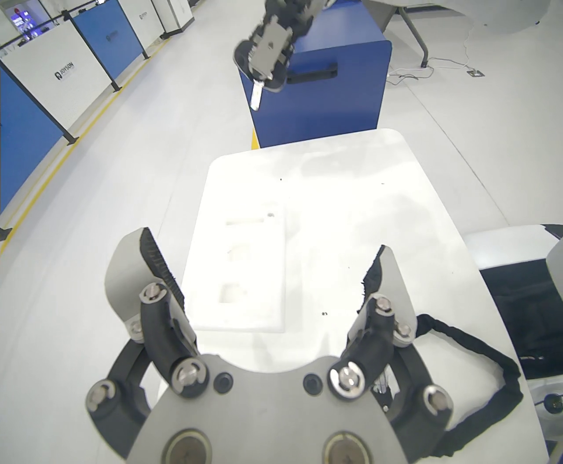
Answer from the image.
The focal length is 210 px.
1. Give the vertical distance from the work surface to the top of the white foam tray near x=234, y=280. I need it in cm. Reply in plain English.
Measured up from the work surface, the highest point of the white foam tray near x=234, y=280 is at 4.1 centimetres.
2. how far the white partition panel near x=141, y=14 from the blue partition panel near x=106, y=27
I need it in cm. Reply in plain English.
Measured point to point, the white partition panel near x=141, y=14 and the blue partition panel near x=106, y=27 are 126.8 centimetres apart.
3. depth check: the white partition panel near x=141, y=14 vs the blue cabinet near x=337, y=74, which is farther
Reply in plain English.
Depth comparison of the white partition panel near x=141, y=14 and the blue cabinet near x=337, y=74: the farther is the white partition panel.
